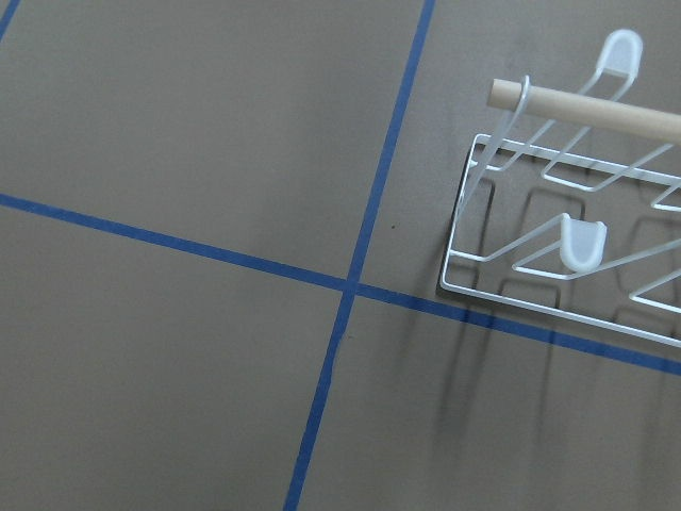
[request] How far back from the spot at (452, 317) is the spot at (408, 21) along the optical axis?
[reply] The additional distance from the camera to the spot at (408, 21), beyond the spot at (452, 317), is 0.070 m.
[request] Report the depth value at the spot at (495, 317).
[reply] The spot at (495, 317) lies at roughly 0.378 m from the camera.
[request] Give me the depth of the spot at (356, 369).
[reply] The camera sees the spot at (356, 369) at a depth of 0.375 m.
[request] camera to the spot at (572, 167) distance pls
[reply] From where the picture was taken, the spot at (572, 167) is about 0.403 m away.
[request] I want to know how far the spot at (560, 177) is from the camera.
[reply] Along the camera's viewing axis, the spot at (560, 177) is 0.402 m out.
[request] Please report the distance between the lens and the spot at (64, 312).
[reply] The spot at (64, 312) is at a depth of 0.400 m.
